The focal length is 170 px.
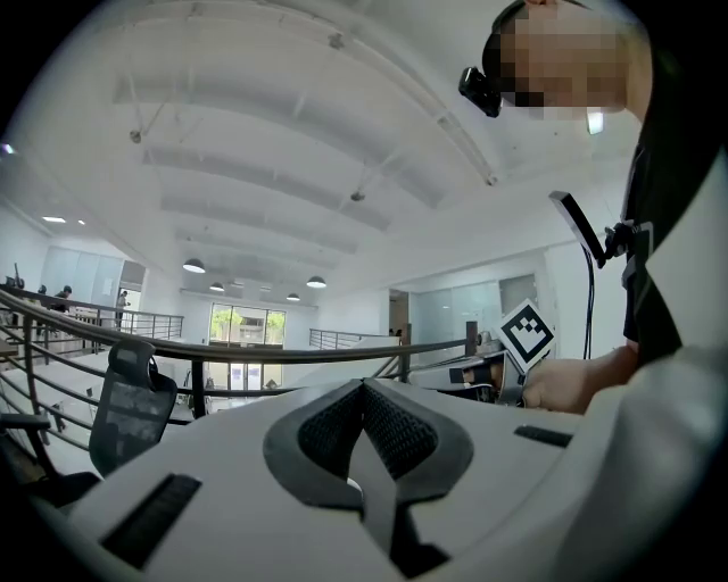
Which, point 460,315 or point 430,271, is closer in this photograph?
point 430,271

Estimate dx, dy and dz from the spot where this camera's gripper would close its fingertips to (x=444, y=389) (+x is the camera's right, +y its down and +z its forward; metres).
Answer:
(0.084, 0.057, 0.063)

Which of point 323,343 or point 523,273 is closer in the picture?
point 523,273

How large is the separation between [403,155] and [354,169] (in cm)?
91.9

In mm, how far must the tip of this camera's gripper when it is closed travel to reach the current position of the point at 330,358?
960

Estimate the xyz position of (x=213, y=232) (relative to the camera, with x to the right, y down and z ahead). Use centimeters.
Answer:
(-458.2, -186.9, 410.6)

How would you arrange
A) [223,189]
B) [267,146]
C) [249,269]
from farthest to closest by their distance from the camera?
[249,269], [223,189], [267,146]

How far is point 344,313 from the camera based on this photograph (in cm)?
618.5

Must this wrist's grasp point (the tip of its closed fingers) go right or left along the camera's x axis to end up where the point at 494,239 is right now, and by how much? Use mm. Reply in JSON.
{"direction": "right", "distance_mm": 2110}

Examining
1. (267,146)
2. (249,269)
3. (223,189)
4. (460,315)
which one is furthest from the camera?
(249,269)

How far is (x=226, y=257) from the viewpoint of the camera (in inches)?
211.13

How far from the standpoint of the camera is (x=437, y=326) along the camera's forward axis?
520.8cm

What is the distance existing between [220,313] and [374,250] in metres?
6.62

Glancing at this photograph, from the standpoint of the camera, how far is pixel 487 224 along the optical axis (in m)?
2.44

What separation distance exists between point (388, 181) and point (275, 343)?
23.871 feet

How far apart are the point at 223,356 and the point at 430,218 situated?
3.97 meters

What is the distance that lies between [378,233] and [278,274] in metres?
4.66

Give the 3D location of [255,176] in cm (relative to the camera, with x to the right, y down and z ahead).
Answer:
(-212.7, -230.2, 267.3)

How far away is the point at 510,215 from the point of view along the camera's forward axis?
2.12m

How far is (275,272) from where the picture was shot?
22.258ft

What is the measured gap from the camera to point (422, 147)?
2097mm

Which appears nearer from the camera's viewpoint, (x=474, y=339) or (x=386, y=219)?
(x=474, y=339)

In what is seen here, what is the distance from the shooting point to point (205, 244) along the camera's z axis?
14.005 feet

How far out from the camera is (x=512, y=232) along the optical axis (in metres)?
2.10

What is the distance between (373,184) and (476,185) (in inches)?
77.89

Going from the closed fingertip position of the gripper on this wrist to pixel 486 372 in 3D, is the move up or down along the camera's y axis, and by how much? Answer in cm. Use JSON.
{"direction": "down", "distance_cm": 3.1}

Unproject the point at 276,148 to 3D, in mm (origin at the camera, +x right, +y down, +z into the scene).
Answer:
(-1459, -2452, 2207)
